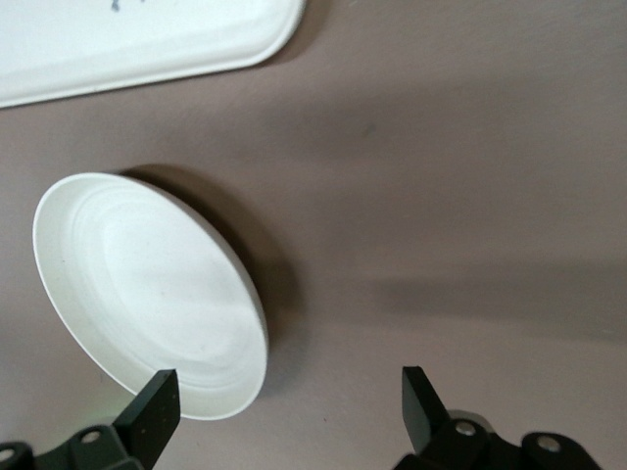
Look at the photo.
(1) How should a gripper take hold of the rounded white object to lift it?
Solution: Close the jaws gently over its rim and keep it steady while lifting.
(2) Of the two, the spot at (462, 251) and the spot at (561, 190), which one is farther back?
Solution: spot at (462, 251)
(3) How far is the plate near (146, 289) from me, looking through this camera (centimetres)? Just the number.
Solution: 29
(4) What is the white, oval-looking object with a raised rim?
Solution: A plate or shallow bowl
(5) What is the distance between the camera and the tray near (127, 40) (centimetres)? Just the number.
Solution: 20
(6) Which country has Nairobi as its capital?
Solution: Kenya
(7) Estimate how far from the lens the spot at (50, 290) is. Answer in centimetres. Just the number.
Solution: 30
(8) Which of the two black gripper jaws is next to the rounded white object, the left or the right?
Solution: The left jaw
